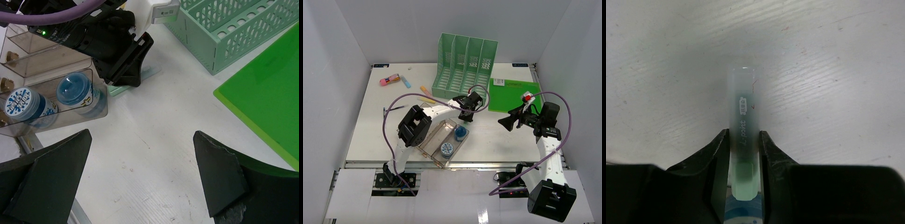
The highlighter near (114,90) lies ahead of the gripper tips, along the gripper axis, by 0.186m.
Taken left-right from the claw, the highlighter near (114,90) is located 0.064m left.
